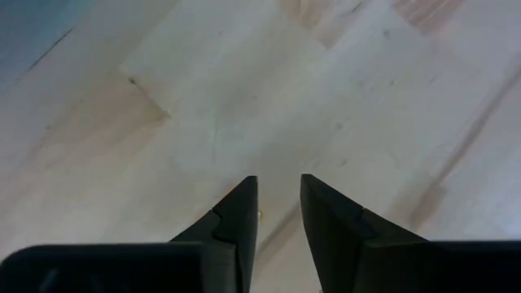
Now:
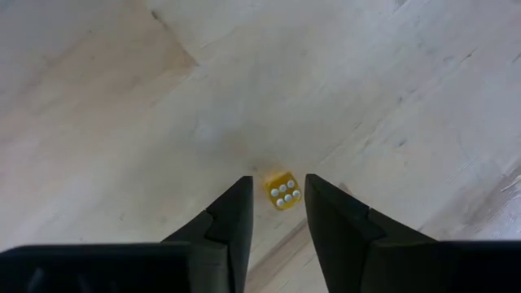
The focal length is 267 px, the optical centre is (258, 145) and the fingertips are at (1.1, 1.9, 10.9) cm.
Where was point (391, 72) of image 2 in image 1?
[328, 105]
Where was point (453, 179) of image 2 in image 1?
[391, 186]
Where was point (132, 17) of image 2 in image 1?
[113, 85]
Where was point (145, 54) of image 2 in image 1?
[126, 114]
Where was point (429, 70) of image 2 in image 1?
[360, 99]
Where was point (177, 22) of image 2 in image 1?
[150, 85]
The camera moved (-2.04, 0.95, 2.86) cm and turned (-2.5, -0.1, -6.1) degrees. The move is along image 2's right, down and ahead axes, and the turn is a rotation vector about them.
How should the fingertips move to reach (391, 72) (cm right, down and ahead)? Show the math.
Same point in image 1: (328, 105)
Lens distortion: small
Without the rotation = (328, 105) rotated by (2.5, 0.1, 6.1) degrees = (333, 101)
Parallax in x = 333 - 391 = -58 px
Pixels from centre = 333 - 258 = 75 px
Depth = (focal length * move right - pixels from centre * move ahead) / parallax = (267 * (-2.04) - 75 * 2.86) / (-58) = (-544.68 - 214.5) / (-58) = -759.18 / (-58) = 13.1 cm
Right of the camera = (x - centre x) * depth / focal length = (391 - 258) * 13.1 / 267 = 6.5 cm
Down from the camera = (y - centre y) * depth / focal length = (72 - 145) * 13.1 / 267 = -3.6 cm
From the fingertips = (right, down, depth) - fingertips = (6.5, -3.6, 13.1) - (1.1, 1.9, 10.9) = (5.4, -5.5, 2.2) cm
Would the fingertips close on that exact spot? no
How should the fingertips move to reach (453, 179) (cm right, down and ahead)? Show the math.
Same point in image 1: (391, 186)
Lens distortion: small
Without the rotation = (391, 186) rotated by (2.5, 0.1, 6.1) degrees = (386, 188)
Parallax in x = 386 - 453 = -67 px
Pixels from centre = 386 - 258 = 128 px
Depth = (focal length * move right - pixels from centre * move ahead) / parallax = (267 * (-2.04) - 128 * 2.86) / (-67) = (-544.68 - 366.08) / (-67) = -910.76 / (-67) = 13.6 cm
Right of the camera ≈ 10.1 cm
Down from the camera ≈ 1.8 cm
From the fingertips = (right, down, depth) - fingertips = (10.1, 1.8, 13.6) - (1.1, 1.9, 10.9) = (9.0, -0.1, 2.7) cm
Would the fingertips close on that exact spot? no
